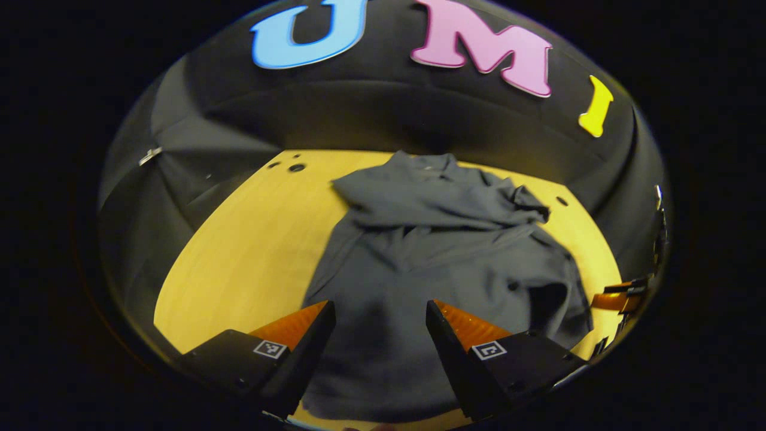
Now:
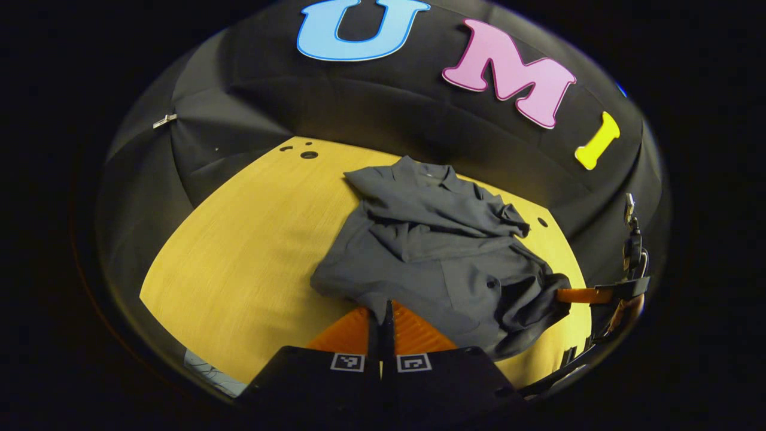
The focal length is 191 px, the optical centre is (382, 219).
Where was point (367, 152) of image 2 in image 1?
[357, 155]
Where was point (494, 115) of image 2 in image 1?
[483, 90]
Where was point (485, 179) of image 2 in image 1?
[491, 162]
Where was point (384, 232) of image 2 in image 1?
[376, 242]
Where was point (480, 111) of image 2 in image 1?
[466, 89]
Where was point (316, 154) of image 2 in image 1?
[304, 166]
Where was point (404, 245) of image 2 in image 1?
[399, 254]
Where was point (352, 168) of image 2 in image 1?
[342, 174]
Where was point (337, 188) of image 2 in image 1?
[326, 199]
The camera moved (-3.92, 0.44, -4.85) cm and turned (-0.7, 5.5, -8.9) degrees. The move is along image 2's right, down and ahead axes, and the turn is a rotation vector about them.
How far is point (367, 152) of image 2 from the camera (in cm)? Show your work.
Same point in image 1: (357, 155)
Lens distortion: too large to triangulate
Depth ≈ 57.9 cm
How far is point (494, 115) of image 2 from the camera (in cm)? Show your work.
Same point in image 1: (483, 90)
Lens distortion: too large to triangulate
Depth ≈ 37.1 cm
